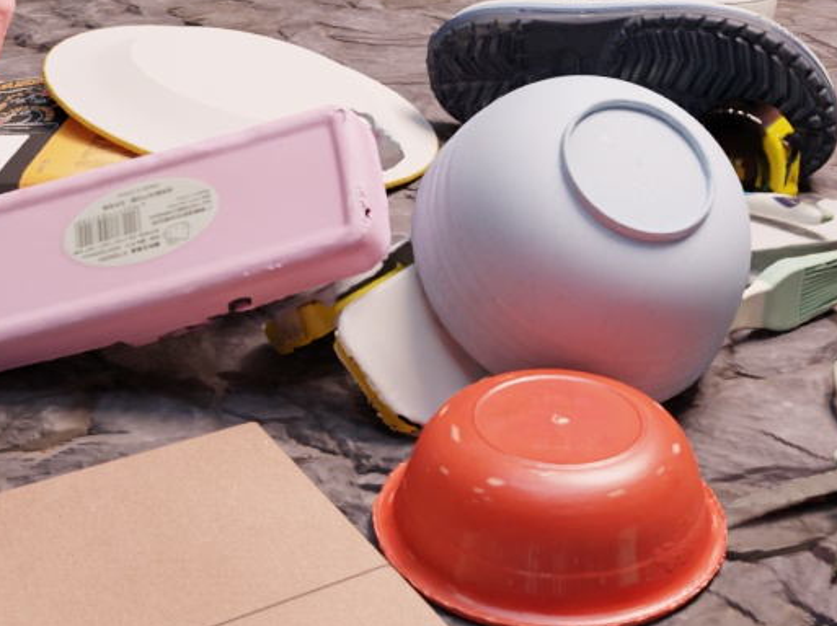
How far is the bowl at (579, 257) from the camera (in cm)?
62.4
